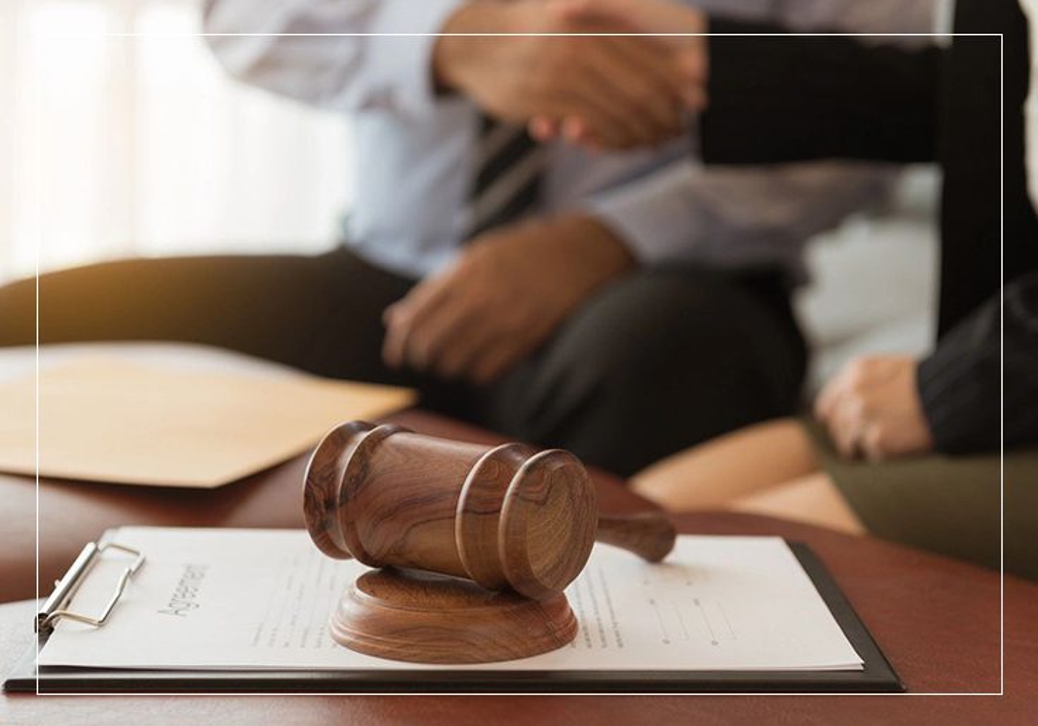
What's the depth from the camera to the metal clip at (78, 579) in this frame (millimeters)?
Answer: 778 mm
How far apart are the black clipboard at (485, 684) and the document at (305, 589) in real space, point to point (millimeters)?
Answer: 104 mm
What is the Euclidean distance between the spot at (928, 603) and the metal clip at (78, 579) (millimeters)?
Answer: 337 mm
